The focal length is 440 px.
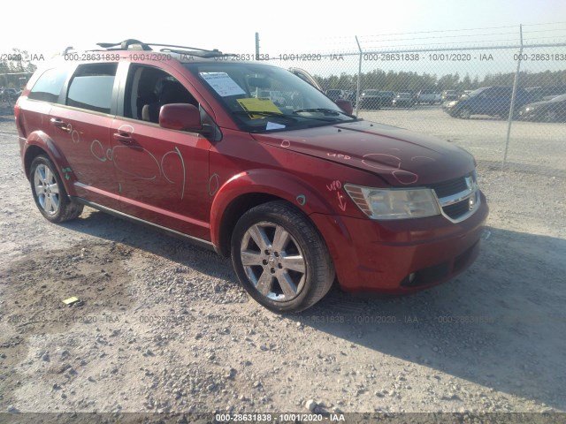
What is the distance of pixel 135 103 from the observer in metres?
3.86

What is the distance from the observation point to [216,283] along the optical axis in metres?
3.64

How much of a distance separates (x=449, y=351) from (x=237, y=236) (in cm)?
162

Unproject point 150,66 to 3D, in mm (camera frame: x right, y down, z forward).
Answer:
(-1134, -1248, 3768)

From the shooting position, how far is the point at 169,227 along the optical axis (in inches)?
147

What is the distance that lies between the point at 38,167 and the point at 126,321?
2796 millimetres

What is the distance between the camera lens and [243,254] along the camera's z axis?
3.23 metres

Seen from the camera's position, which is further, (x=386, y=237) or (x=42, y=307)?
(x=42, y=307)

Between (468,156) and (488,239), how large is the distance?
4.64 feet

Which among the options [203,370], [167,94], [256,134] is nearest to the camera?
[203,370]

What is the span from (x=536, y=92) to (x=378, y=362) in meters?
11.9

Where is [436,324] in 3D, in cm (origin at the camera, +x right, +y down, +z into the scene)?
(107, 78, 305)

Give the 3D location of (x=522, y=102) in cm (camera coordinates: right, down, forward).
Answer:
(713, -328, 1309)

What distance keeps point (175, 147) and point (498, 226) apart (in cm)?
358

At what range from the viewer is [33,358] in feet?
8.79

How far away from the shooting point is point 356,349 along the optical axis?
2.80 meters

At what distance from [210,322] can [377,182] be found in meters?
1.50

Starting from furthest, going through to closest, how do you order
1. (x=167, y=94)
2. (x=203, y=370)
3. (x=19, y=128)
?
(x=19, y=128), (x=167, y=94), (x=203, y=370)

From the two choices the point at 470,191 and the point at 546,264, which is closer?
the point at 470,191

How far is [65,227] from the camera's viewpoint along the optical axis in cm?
493

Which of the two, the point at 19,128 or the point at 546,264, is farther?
the point at 19,128

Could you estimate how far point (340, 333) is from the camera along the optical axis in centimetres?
297

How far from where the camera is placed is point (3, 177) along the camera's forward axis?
24.1 feet
